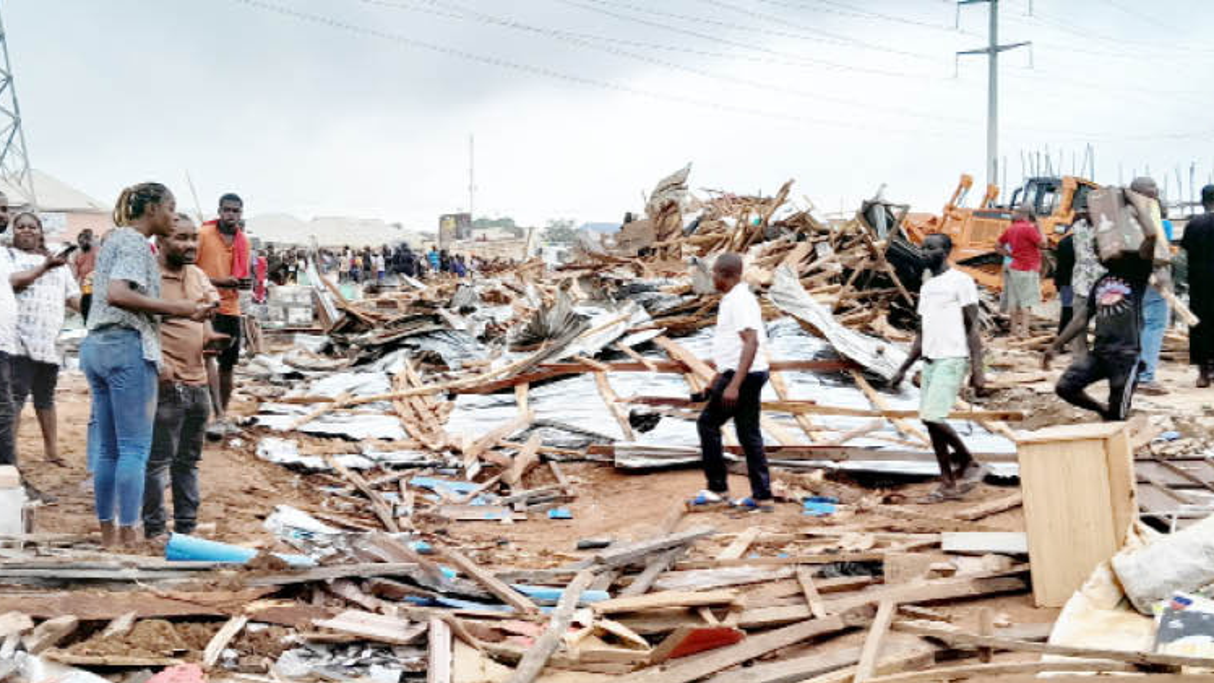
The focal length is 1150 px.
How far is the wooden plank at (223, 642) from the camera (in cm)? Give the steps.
Opposite edges: (243, 614), (202, 665)
True size ≈ 25.1 cm
Size in pixels = √((243 - 202)² + (665 - 614)²) = 65 px
Depth = focal length · true size / size in pixels = 1150 · 25.1 / 65 = 444.1 cm
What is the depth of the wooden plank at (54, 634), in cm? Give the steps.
Opposite edges: (26, 649), (75, 616)
True size ≈ 22.1 cm
Size in pixels = √((75 - 26)² + (649 - 616)²) = 59 px
Depth = focal length · true size / size in pixels = 1150 · 22.1 / 59 = 430.8 cm
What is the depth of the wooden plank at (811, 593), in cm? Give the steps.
Opposite edges: (800, 568), (821, 617)
True size ≈ 23.5 cm
Size in pixels = √((821 - 800)² + (617 - 568)²) = 53 px
Depth = focal length · true size / size in pixels = 1150 · 23.5 / 53 = 509.9 cm
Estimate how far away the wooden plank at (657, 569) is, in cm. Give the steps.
Opposite edges: (627, 597), (680, 547)
True size ≈ 35.3 cm
Size in pixels = √((680 - 627)² + (597 - 547)²) = 73 px
Depth = focal length · true size / size in pixels = 1150 · 35.3 / 73 = 556.1 cm
